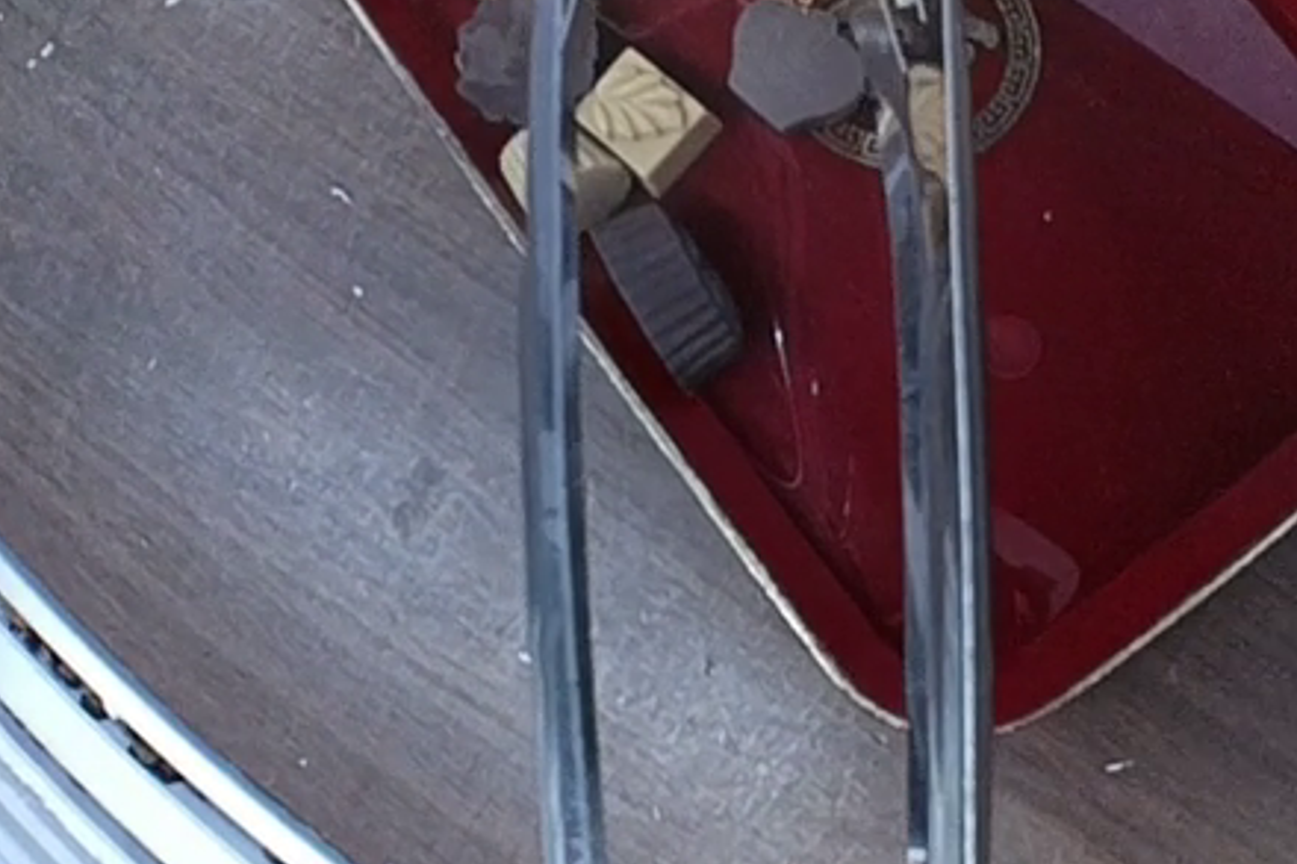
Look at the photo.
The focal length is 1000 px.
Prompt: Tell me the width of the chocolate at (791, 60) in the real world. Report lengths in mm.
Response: 24 mm

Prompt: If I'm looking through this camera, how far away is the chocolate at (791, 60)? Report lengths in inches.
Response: 7.0 in

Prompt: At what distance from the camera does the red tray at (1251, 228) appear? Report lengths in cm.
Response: 18.4 cm

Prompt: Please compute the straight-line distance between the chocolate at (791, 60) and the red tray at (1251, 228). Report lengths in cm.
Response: 9.9 cm

